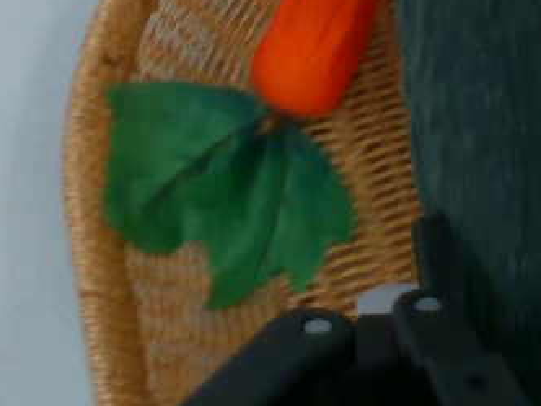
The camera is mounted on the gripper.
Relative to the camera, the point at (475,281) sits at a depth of 0.17 m.
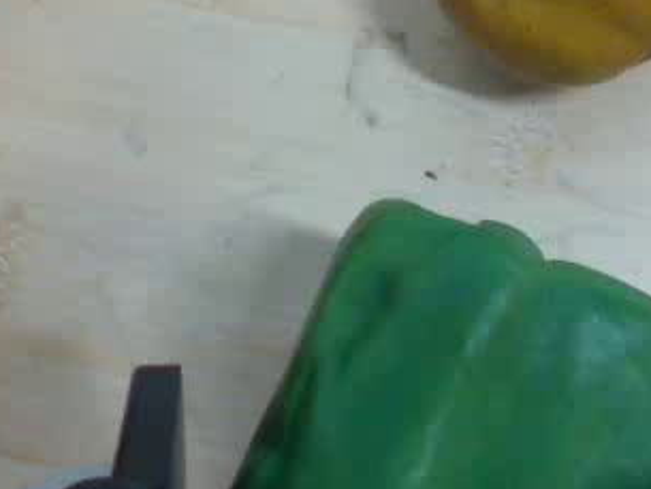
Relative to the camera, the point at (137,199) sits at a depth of 0.25 m.
